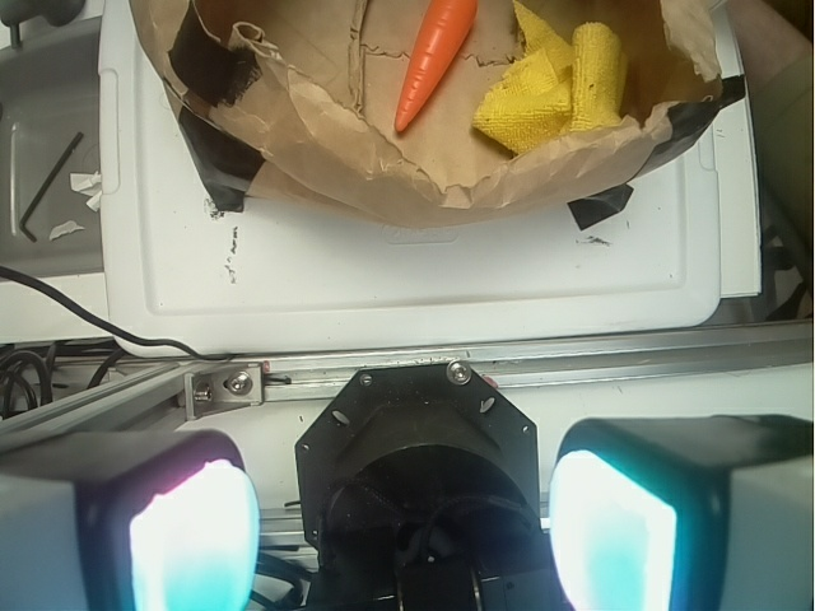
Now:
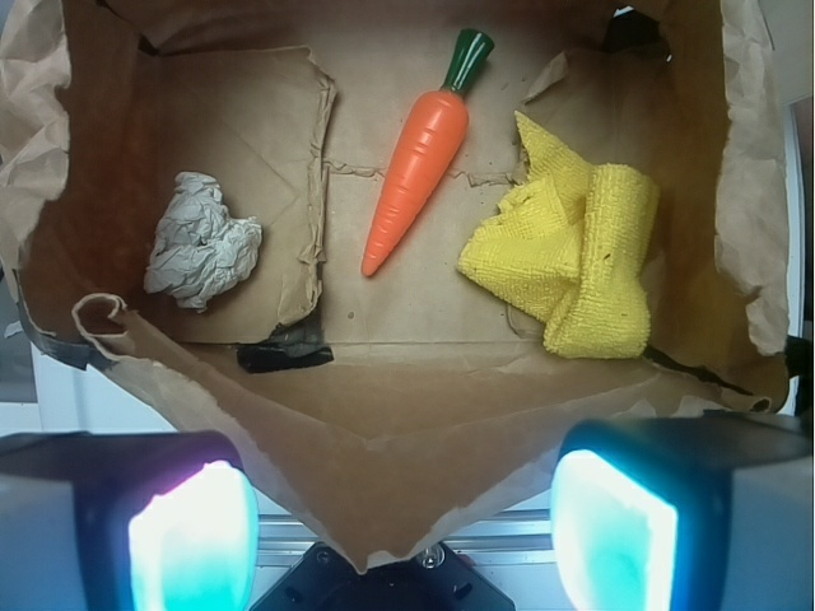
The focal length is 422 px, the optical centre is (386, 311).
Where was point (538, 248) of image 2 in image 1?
[536, 101]
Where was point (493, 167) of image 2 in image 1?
[496, 51]
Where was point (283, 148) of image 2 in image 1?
[328, 34]
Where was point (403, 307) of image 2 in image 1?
[427, 161]
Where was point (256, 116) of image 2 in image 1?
[306, 11]
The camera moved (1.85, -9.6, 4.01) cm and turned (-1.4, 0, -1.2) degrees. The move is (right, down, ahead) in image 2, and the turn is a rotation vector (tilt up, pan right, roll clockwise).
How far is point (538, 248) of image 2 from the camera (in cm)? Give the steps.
In image 1: (536, 101)
Lens distortion: small
Corrected for the turn = (536, 101) rotated by (1.4, 0, 1.2) degrees = (542, 91)
Shift in y = 91 - 248 = -157 px
Pixels from centre = 91 - 311 = -220 px
Depth = (focal length · move down - pixels from centre · move ahead) / shift = (422 · (-9.6) - (-220) · 4.01) / (-157) = (-4051.2 - (-882.2)) / (-157) = -3169 / (-157) = 20.2 cm
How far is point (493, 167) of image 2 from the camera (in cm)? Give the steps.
In image 1: (496, 51)
Lens distortion: too large to triangulate
Estimated depth ≈ 20.9 cm
